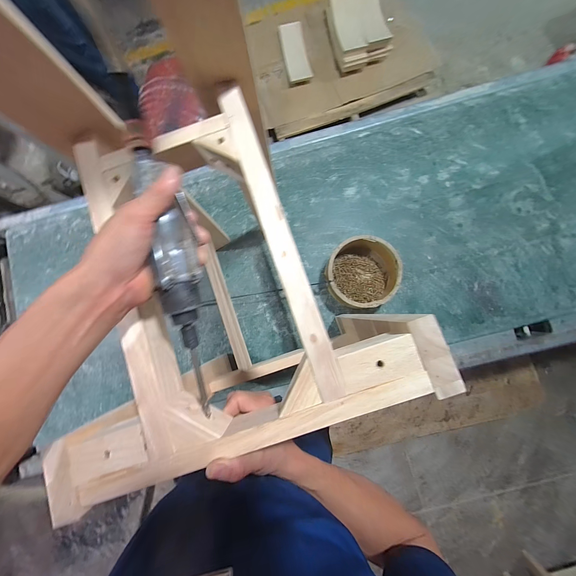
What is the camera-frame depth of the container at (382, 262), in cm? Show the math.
Edge pixels: (325, 273), (402, 273)
Physical size across the line of sight ≈ 24.7 cm
Size in the image = 402 − 325 = 77 px
Focal length ≈ 250 px
Depth = focal length × physical size ÷ size in the image = 250 × 24.7 ÷ 77 = 80.2 cm
